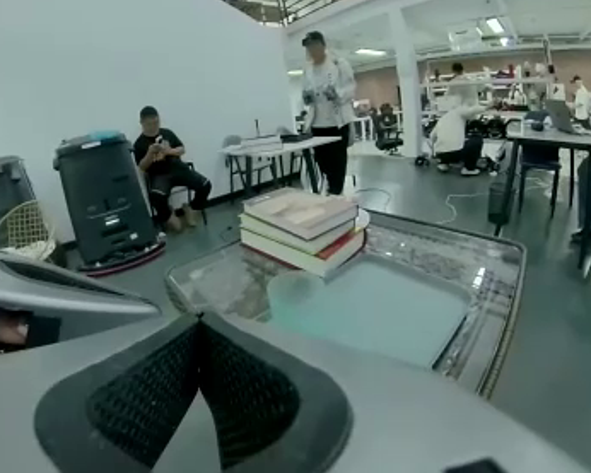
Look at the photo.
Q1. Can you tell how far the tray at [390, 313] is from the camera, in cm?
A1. approx. 45.8 centimetres

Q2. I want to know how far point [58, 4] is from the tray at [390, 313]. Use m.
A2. approx. 3.059 metres

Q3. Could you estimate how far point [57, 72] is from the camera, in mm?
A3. approx. 1266 millimetres

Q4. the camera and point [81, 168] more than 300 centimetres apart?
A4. no

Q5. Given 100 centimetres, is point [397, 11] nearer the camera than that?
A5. no

